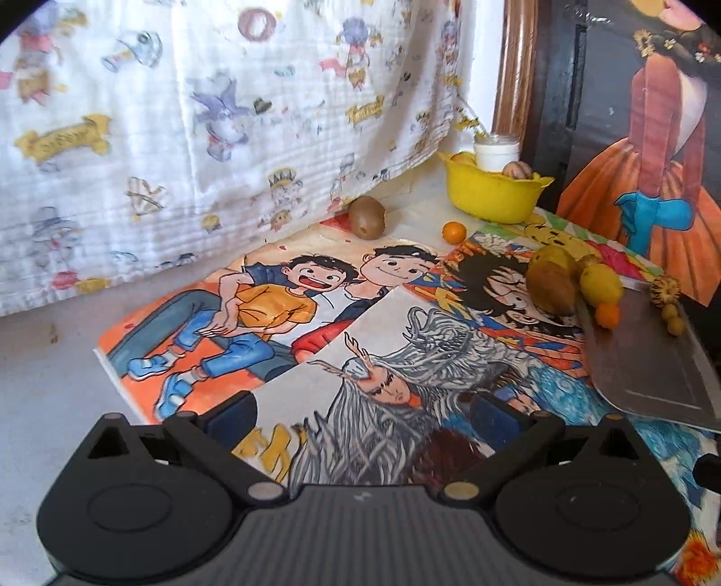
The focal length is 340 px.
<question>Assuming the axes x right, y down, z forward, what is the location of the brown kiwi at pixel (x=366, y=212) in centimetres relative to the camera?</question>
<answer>(0.5, -12.9, 41.8)</answer>
